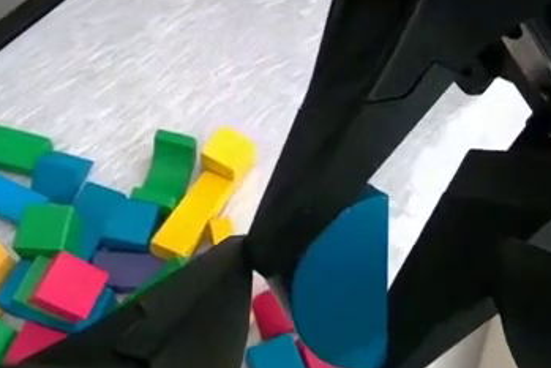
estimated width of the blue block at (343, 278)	19 mm.
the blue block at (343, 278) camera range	97 mm.
